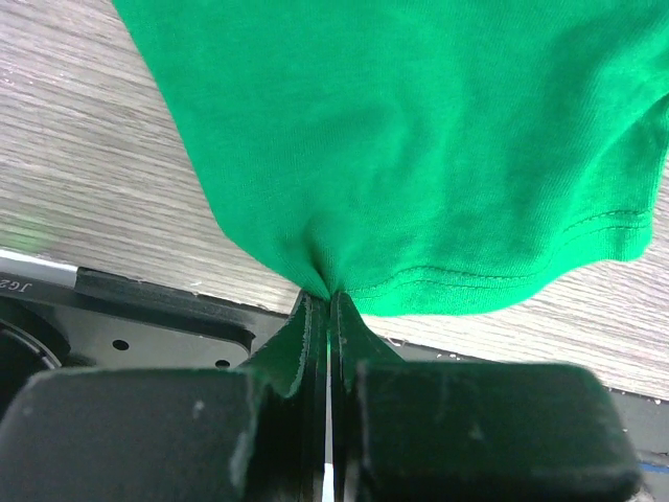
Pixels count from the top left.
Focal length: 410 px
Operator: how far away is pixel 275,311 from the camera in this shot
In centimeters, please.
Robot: Maybe 16.7 cm.
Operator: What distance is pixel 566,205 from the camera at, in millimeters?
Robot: Roughly 139 mm.
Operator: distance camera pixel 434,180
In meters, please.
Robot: 0.135 m.
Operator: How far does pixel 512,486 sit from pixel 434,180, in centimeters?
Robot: ~11.5 cm
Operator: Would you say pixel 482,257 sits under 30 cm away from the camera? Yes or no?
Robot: yes
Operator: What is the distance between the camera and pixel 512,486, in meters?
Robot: It's about 0.029 m away.
